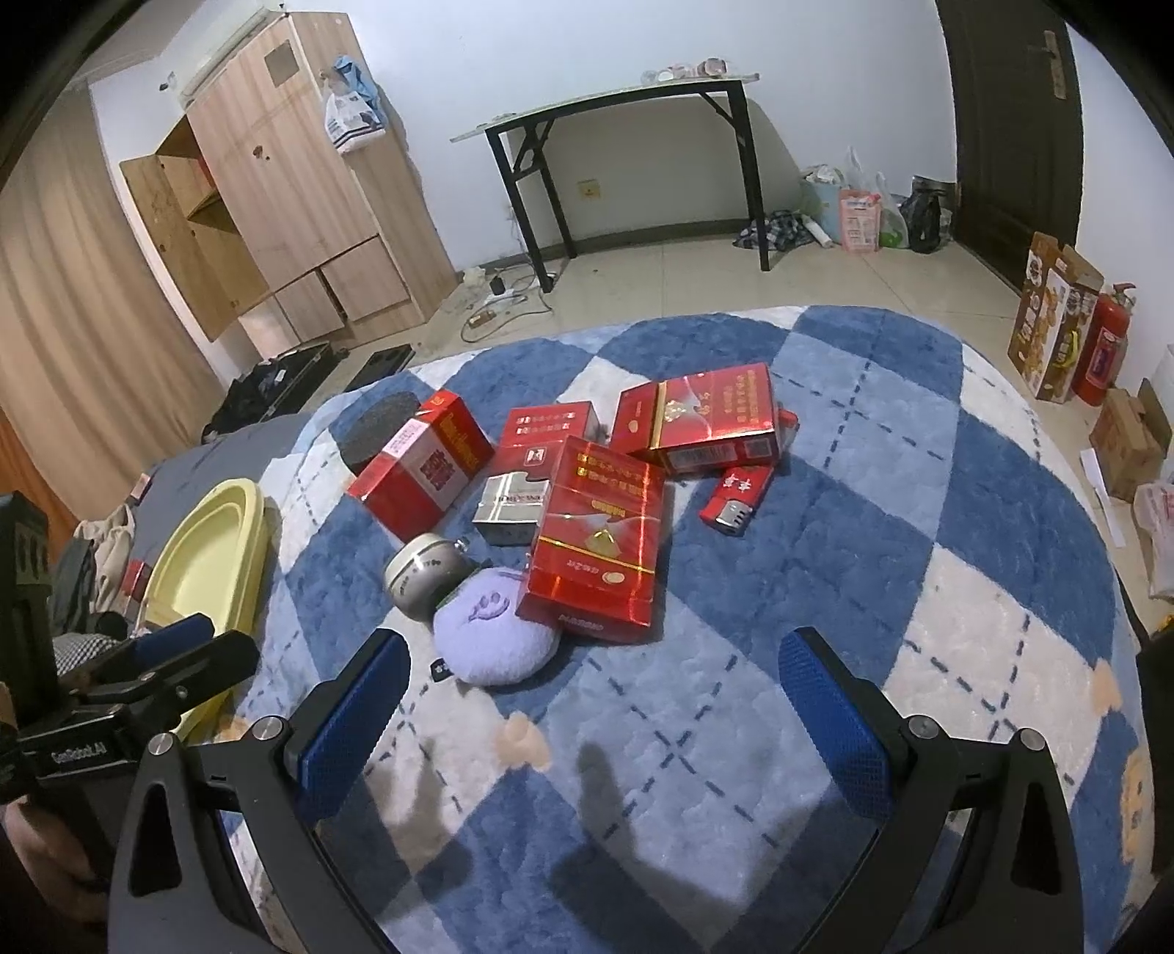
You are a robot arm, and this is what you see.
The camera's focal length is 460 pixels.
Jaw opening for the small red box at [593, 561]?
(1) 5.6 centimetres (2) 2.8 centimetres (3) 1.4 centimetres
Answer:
(1) 5.6 centimetres
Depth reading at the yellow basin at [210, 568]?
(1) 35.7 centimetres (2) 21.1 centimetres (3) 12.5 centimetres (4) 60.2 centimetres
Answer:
(1) 35.7 centimetres
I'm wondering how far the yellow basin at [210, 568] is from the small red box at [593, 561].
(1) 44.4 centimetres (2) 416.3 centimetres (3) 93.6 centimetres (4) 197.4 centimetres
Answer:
(1) 44.4 centimetres
